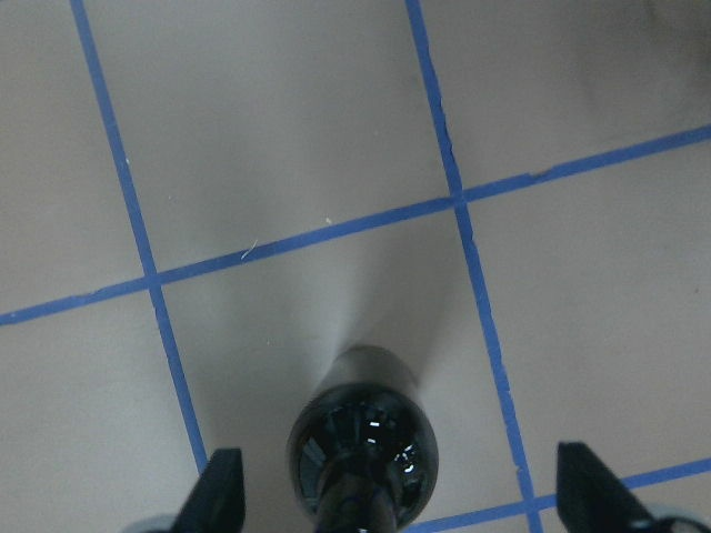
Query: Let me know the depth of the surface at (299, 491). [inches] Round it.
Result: I'd estimate 9 in.
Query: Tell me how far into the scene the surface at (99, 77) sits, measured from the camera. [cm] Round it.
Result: I'd estimate 39 cm.
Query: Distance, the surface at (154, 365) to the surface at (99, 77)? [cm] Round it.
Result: roughly 23 cm
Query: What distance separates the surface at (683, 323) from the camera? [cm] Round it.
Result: Roughly 38 cm.
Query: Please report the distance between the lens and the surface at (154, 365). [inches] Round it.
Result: I'd estimate 16 in.
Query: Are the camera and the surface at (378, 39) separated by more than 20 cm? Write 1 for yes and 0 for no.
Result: 1
